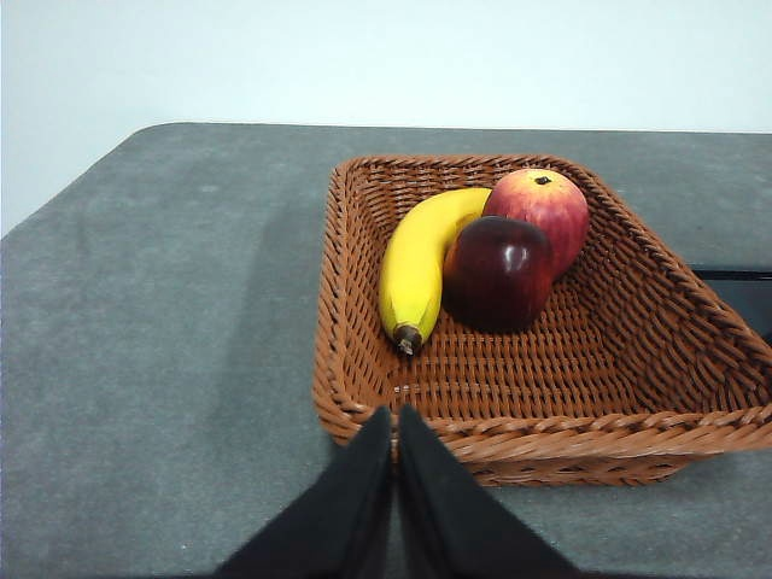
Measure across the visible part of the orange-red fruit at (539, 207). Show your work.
Physical size ≈ 6.7 cm
Edge pixels: (504, 176), (582, 245)
Size in the image = √((582 - 504)² + (245 - 176)²) = 104 px
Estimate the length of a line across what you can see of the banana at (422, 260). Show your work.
Physical size ≈ 3.8 cm
Edge pixels: (388, 246), (442, 269)
Size in the image = √((442 - 388)² + (269 - 246)²) = 59 px
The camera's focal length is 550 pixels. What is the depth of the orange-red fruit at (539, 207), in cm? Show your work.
Depth = focal length × physical size / size in the image = 550 × 6.7 / 104 = 35.4 cm
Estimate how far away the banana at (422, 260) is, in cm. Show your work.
Depth = focal length × physical size / size in the image = 550 × 3.8 / 59 = 35.4 cm
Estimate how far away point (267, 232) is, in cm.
45.9
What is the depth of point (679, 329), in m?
0.275
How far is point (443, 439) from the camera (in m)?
0.196
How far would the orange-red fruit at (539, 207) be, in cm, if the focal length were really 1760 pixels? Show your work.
Depth = focal length × physical size / size in the image = 1760 × 6.7 / 104 = 113.4 cm
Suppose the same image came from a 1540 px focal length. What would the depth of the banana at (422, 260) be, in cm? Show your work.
Depth = focal length × physical size / size in the image = 1540 × 3.8 / 59 = 99.2 cm
